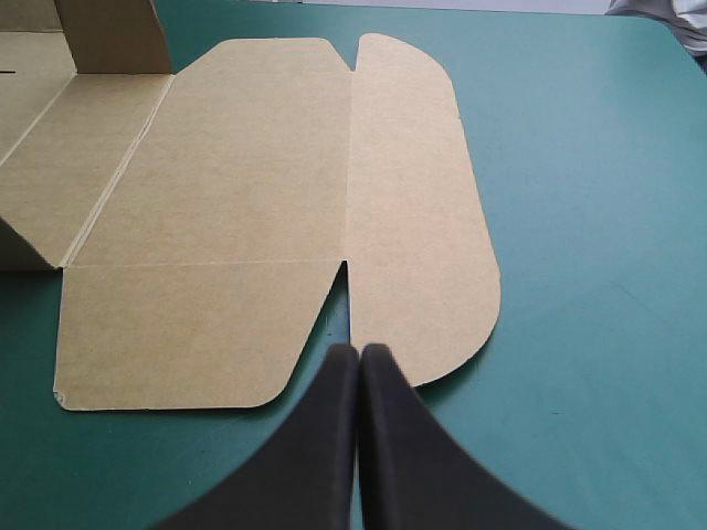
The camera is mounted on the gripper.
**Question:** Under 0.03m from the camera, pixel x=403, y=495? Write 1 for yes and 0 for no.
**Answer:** 0

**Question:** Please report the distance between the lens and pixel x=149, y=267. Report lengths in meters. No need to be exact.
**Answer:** 0.35m

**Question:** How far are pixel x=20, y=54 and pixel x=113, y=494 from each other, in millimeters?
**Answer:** 508mm

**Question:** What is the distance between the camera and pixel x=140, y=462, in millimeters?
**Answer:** 259mm

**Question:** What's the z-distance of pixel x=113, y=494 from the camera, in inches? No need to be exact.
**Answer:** 10in

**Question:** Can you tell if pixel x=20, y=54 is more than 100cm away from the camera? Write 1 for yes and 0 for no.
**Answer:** 0

